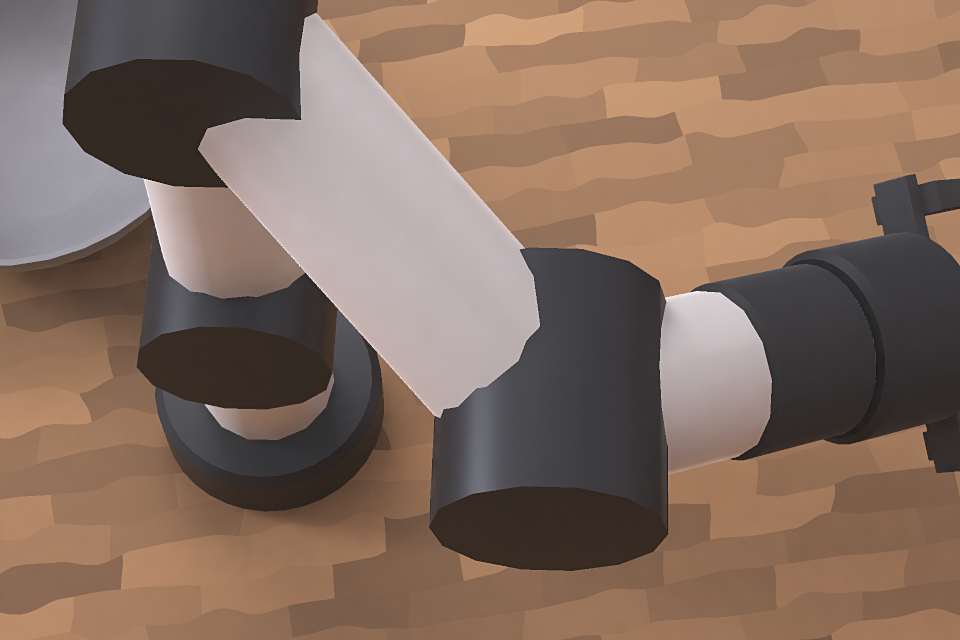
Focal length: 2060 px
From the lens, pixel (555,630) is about 90.0 centimeters away.
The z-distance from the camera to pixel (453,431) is 65.8 centimeters.
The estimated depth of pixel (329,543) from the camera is 91.8 centimeters.
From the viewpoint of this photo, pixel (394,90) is 102.5 centimeters away.
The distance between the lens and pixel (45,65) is 102.5 centimeters.
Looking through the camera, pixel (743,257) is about 98.2 centimeters away.
